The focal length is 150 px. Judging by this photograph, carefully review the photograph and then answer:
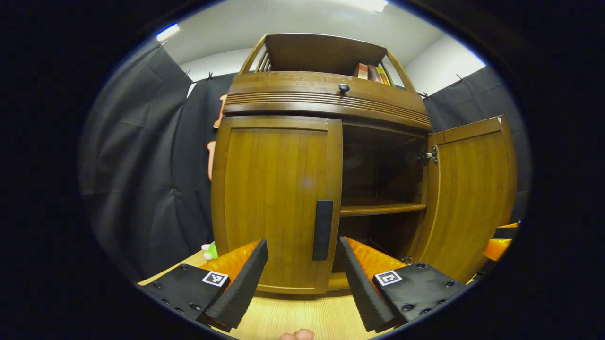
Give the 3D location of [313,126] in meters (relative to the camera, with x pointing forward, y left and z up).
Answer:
(0.330, -0.027, 0.117)

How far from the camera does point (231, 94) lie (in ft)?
1.009

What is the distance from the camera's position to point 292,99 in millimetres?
321

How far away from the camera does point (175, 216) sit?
0.695 m

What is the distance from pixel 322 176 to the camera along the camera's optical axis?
1.079 feet

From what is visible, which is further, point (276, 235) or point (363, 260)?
point (276, 235)

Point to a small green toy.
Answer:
(210,250)

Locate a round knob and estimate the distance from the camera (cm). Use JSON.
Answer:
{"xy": [344, 87], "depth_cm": 30.3}

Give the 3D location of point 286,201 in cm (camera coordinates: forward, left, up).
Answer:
(32.7, 3.3, -7.5)

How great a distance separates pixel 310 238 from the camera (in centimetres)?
32.1

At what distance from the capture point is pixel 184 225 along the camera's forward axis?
746mm

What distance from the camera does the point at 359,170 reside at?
665 mm

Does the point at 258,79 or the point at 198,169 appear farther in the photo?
the point at 198,169

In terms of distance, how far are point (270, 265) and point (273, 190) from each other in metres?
0.227

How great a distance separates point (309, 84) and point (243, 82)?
0.578 feet

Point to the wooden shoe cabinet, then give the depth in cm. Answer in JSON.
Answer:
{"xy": [326, 97], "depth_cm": 32.7}

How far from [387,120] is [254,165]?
0.351 m

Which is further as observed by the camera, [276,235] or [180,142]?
[180,142]

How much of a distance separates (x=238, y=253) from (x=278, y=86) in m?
0.389

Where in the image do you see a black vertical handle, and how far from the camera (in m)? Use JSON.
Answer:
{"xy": [322, 230], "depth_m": 0.288}

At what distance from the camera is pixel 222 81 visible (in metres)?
0.888
